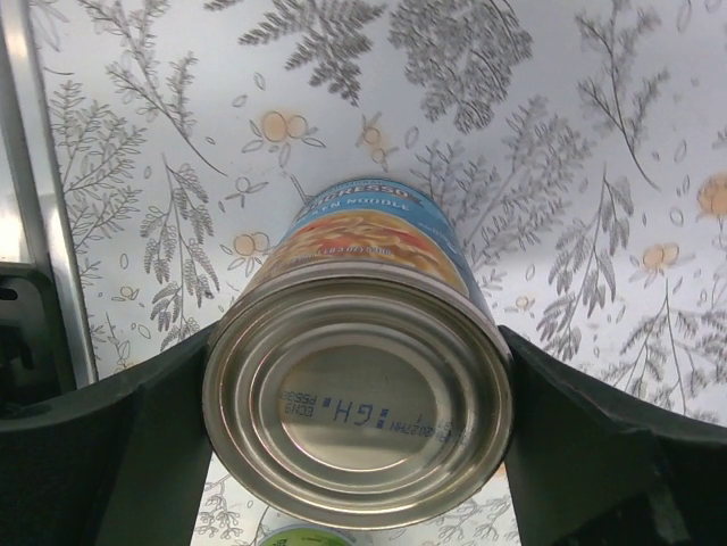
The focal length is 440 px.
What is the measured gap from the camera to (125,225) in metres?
0.210

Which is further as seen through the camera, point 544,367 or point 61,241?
point 61,241

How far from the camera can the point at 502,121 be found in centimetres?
19.4

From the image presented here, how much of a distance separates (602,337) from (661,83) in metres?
0.124

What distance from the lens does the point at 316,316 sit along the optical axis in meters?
0.104

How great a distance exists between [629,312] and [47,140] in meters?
0.294

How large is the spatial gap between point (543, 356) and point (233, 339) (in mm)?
79

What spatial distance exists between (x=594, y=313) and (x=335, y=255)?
176 mm

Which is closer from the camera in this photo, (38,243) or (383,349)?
(383,349)

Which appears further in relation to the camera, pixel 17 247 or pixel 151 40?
pixel 17 247

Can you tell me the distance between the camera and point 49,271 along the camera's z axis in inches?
8.60

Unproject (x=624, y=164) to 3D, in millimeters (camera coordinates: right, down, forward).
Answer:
(119, -53, 201)

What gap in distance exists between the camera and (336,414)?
113mm

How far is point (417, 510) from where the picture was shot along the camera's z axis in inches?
4.72

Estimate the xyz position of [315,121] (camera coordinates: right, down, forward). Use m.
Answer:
(-0.023, -0.069, 0.194)

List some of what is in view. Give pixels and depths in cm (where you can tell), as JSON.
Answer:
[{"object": "blue-labelled can", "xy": [358, 415], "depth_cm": 11.3}, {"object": "green lid", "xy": [312, 537]}]

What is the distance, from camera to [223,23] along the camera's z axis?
18.0 centimetres

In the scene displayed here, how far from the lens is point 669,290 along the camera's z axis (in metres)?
0.224
